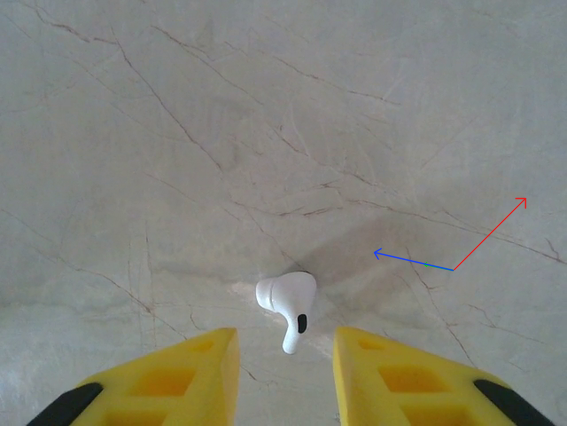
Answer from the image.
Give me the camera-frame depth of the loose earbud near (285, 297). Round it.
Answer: around 12 cm
